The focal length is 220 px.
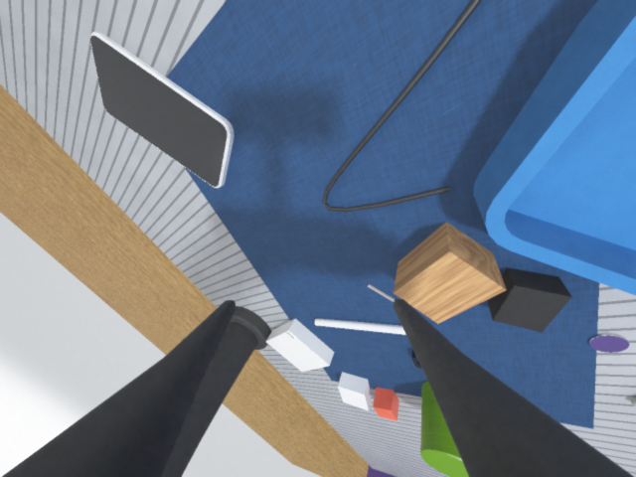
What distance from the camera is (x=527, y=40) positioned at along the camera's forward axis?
0.110 meters

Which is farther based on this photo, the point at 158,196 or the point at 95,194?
the point at 95,194

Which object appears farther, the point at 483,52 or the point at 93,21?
the point at 93,21

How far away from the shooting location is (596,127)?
0.375 ft

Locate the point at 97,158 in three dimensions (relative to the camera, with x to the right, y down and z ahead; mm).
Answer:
(-298, -108, 303)

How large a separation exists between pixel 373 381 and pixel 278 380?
2.321m

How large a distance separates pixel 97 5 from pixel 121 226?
2071mm

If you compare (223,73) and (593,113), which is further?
(223,73)

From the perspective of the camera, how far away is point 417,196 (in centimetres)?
16.6

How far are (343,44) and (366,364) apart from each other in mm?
358

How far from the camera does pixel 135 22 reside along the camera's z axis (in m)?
0.181

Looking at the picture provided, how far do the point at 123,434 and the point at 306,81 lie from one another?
19.5cm

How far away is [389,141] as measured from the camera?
157mm

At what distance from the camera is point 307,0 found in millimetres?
133

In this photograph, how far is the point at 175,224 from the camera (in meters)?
0.317

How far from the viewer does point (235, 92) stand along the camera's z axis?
180 millimetres

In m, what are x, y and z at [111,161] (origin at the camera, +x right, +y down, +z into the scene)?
(-0.272, -0.101, 0.294)
